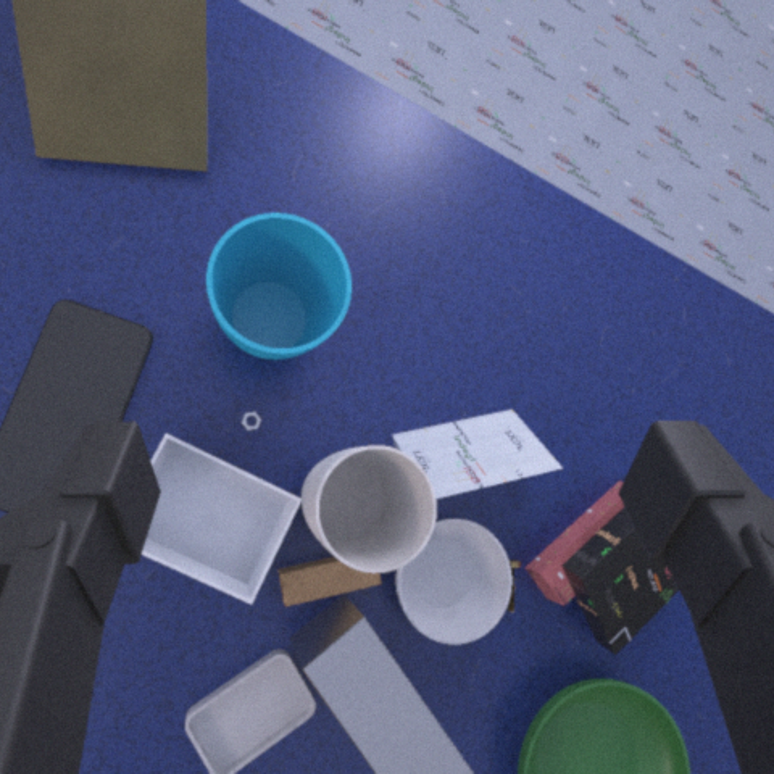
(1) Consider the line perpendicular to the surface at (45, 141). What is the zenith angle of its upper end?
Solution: 40 deg
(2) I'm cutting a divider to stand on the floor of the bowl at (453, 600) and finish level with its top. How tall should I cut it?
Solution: 2.8 centimeters
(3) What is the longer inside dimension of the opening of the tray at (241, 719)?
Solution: 8.0 centimeters
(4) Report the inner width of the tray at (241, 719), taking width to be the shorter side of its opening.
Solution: 4.7 centimeters
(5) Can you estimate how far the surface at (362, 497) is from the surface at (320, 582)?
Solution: 7.3 centimeters
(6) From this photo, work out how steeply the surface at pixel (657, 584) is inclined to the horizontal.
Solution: 24 deg
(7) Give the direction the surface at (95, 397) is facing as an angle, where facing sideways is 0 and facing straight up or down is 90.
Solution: 90 deg
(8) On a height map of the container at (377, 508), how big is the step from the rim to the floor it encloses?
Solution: 10.1 centimeters
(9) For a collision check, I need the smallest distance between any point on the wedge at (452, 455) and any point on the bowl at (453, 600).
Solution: 2.1 centimeters
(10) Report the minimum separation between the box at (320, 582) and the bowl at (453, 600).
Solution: 1.1 centimeters
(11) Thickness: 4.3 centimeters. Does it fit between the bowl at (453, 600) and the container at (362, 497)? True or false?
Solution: False
